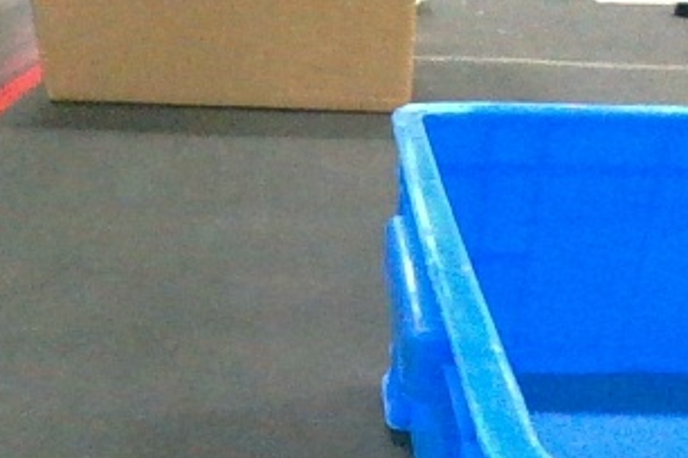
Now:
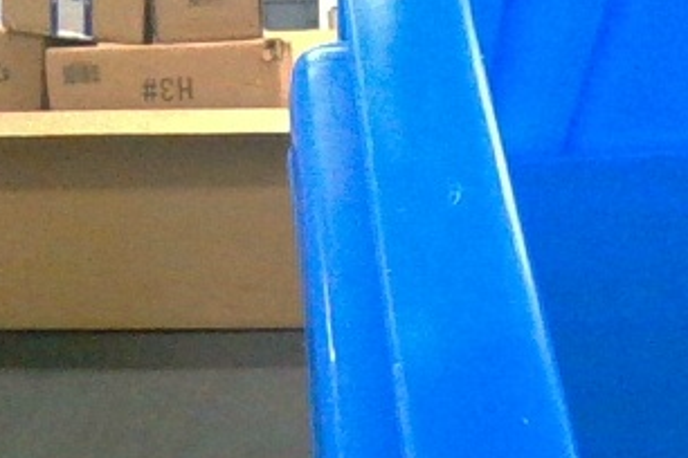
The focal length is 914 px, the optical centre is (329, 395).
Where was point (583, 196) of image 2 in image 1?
out of view
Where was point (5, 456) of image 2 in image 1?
[117, 190]
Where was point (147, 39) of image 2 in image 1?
out of view
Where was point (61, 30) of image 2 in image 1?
out of view
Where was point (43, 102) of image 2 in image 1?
out of view
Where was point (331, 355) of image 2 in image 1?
moved
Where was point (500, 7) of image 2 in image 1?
out of view
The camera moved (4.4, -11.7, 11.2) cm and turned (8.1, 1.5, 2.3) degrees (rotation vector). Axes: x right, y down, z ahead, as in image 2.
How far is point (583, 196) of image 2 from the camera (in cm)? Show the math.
In image 1: out of view, so can't triangulate
Depth ~ 28.5 cm
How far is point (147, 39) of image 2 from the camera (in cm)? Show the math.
In image 1: out of view, so can't triangulate
Depth ~ 102.5 cm
